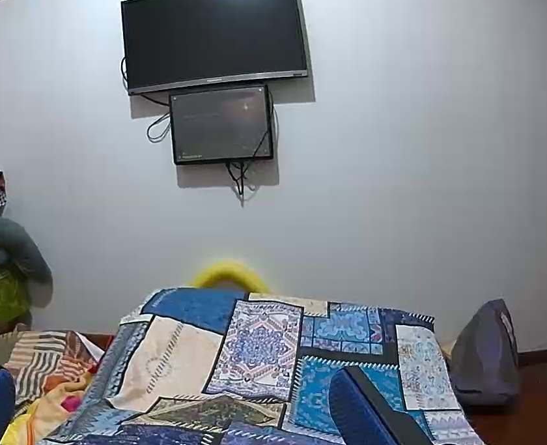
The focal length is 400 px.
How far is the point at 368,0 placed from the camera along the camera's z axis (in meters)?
1.474

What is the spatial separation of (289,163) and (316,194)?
0.161 metres

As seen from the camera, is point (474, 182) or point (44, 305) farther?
point (44, 305)

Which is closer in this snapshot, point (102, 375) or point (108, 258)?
point (102, 375)

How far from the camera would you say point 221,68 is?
148.2 centimetres

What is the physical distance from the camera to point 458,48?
1.479 meters

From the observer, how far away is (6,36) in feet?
5.102

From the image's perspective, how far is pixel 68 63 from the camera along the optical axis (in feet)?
5.151

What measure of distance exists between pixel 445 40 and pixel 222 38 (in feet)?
3.072

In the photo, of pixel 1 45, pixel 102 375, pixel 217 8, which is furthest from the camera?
pixel 1 45

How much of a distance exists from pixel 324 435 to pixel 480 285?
4.492ft

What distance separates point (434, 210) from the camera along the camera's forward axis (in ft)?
5.199

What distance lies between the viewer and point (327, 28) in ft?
4.933

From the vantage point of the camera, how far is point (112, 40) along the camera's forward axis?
1.548 m

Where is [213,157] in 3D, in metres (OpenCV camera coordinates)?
(-0.227, -0.253, 1.534)

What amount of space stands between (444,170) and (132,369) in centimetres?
139.6

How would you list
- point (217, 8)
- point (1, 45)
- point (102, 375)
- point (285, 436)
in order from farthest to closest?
point (1, 45), point (217, 8), point (102, 375), point (285, 436)

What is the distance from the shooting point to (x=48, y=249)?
170.0cm

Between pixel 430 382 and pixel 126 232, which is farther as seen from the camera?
pixel 126 232

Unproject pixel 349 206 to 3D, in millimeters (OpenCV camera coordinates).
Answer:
(308, -68, 1606)

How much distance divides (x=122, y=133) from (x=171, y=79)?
32.7 cm

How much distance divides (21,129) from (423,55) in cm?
185.0

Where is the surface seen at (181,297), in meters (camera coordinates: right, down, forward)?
(-0.228, 0.187, 0.973)
